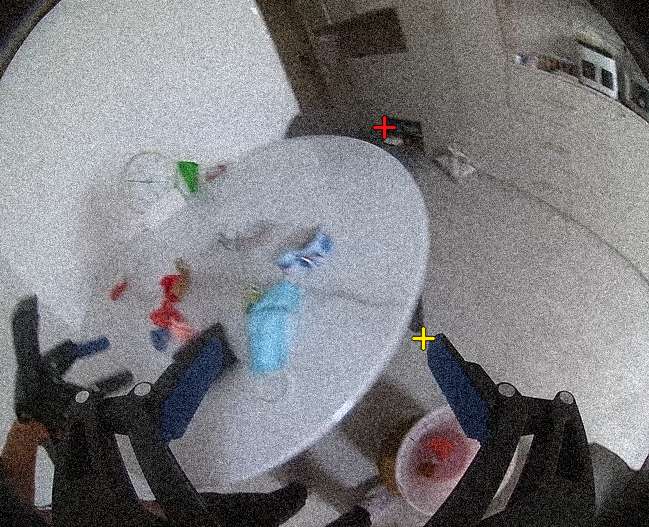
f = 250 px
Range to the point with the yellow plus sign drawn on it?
101.2 cm, roughly.
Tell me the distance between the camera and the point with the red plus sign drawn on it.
About 217.6 cm.
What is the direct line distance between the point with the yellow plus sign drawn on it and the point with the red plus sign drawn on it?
The distance is about 207.8 cm.
